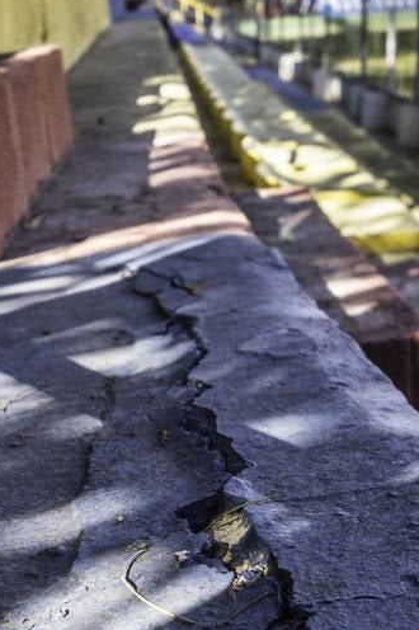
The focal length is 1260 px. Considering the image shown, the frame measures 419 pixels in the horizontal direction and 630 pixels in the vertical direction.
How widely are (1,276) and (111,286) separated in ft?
1.21

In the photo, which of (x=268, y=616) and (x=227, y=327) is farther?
(x=227, y=327)

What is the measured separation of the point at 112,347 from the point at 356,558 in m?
1.21

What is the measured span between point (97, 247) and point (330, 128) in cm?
1121

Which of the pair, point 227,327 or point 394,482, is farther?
point 227,327

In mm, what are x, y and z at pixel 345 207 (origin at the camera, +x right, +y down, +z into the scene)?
(588, -461, 5484)

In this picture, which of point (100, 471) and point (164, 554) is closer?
point (164, 554)

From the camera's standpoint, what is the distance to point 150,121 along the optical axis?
22.8 feet

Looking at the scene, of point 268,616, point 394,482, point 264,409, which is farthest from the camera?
point 264,409

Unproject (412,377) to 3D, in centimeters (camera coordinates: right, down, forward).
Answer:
(50, 16, 314)

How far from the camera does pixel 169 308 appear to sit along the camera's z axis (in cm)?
293

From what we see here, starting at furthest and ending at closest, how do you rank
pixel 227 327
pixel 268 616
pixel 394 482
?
1. pixel 227 327
2. pixel 394 482
3. pixel 268 616

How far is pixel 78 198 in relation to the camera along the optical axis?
4595 mm

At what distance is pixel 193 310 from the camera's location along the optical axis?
112 inches

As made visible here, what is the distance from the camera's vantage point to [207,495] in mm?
1884

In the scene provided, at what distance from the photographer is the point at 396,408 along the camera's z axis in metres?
2.16

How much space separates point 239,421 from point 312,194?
3141 millimetres

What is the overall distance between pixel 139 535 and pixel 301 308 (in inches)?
44.4

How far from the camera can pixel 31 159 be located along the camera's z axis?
459 centimetres

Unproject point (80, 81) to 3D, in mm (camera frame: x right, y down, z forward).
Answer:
(-1051, -1894, 10397)

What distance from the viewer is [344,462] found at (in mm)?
1921

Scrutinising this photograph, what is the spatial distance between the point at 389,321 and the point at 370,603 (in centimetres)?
173

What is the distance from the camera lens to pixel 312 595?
1.55m
